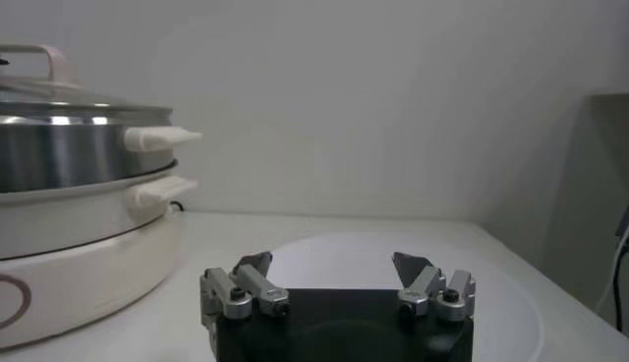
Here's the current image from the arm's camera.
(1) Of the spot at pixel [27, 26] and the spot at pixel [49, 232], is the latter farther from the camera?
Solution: No.
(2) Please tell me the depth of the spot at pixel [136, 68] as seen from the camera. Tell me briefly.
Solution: Maybe 659 millimetres.
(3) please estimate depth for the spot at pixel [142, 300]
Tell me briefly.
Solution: Around 374 millimetres.
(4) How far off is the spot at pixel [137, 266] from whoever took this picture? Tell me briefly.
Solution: Estimated at 352 millimetres.
